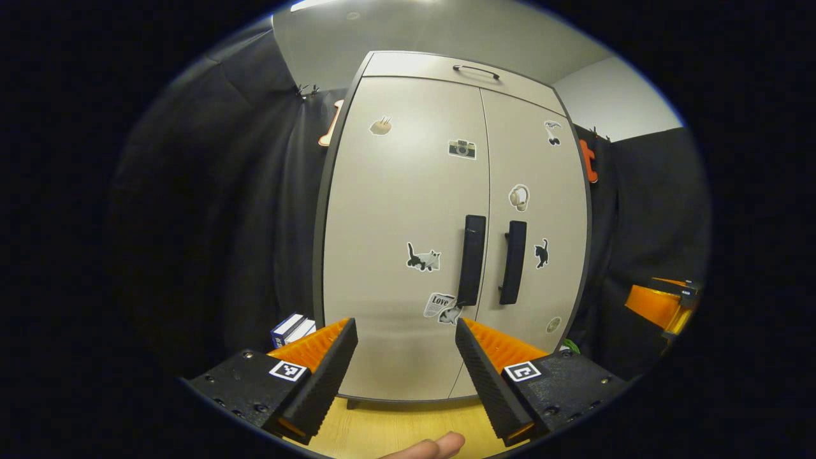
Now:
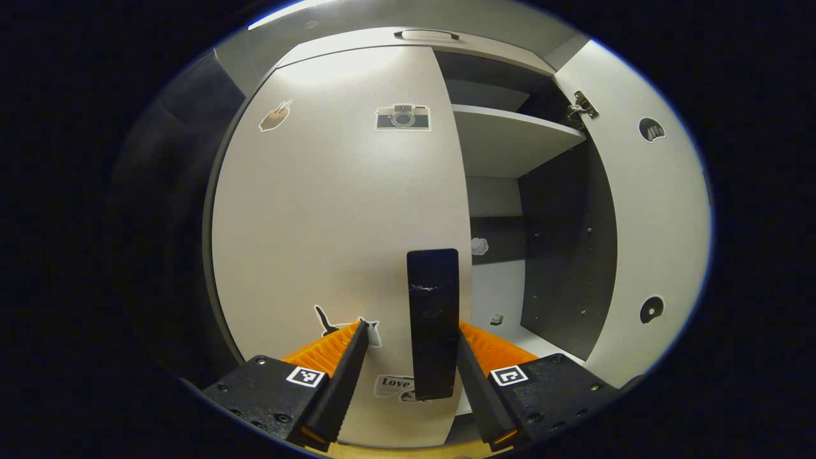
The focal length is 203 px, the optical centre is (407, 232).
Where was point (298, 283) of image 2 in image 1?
[397, 230]
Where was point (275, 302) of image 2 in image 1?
[377, 242]
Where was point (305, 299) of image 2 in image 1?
[400, 240]
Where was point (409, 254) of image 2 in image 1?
[466, 217]
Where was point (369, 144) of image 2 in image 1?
[443, 164]
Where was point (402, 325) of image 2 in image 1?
[451, 257]
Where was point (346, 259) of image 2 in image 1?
[428, 219]
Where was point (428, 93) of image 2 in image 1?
[476, 132]
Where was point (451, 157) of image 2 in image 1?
[484, 175]
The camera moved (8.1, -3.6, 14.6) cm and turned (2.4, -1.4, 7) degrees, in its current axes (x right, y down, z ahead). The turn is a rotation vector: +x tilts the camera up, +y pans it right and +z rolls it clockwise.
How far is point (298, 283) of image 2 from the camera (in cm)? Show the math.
In image 1: (397, 230)
Lens distortion: too large to triangulate
Depth by eye ≈ 14.2 cm
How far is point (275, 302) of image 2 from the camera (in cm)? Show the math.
In image 1: (377, 242)
Lens distortion: too large to triangulate
Depth by eye ≈ 14.0 cm
